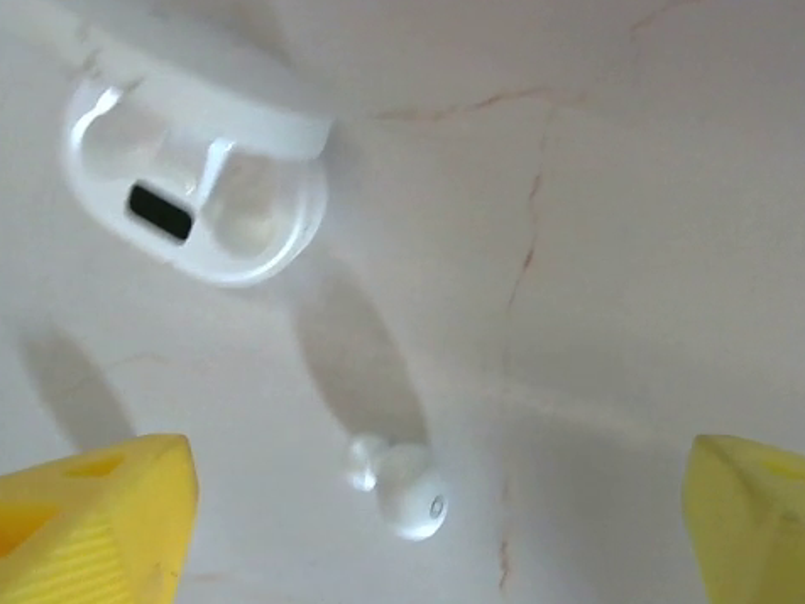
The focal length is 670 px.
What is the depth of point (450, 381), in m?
0.153
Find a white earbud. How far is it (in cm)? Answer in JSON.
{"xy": [403, 476], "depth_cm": 14.9}
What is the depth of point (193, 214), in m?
0.137
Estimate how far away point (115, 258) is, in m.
0.165
